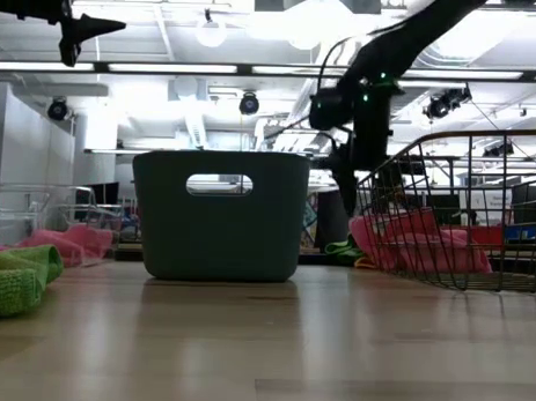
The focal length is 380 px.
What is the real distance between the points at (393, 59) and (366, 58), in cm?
3.9
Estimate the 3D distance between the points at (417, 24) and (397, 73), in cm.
7.3
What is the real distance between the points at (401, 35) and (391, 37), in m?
0.01
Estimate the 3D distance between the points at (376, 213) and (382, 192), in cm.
3.6
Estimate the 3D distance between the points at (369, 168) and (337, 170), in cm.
6.3
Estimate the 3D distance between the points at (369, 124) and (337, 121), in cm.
6.4
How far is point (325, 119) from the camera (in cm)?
65.6
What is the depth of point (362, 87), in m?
0.65
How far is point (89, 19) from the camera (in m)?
0.57
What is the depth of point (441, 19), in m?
0.54
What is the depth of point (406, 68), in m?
0.60
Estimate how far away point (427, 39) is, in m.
0.57
